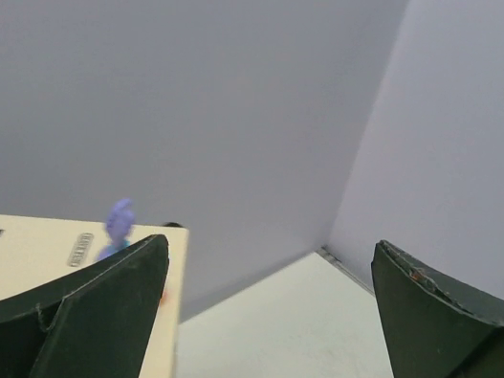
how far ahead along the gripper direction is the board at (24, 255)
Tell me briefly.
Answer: Around 7.7 cm to go.
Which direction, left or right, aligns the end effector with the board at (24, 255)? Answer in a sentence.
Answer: Pretty sure it's left.
